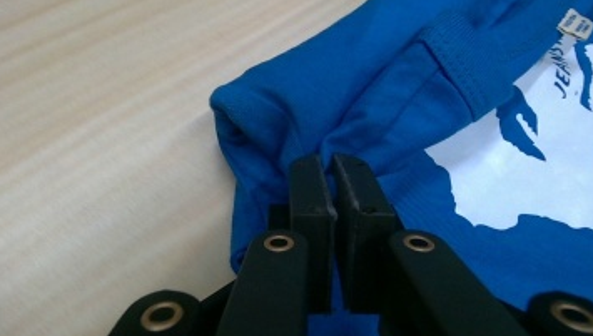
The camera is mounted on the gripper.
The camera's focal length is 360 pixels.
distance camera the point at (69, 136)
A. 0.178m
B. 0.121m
B.
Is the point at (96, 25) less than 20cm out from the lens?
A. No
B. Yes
B.
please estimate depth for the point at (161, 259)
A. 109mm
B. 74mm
A.
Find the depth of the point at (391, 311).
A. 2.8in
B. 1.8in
A.
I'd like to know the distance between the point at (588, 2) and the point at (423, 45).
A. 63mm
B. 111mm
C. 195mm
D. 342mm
B.
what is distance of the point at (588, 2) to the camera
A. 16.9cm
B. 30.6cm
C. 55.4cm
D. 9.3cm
A.
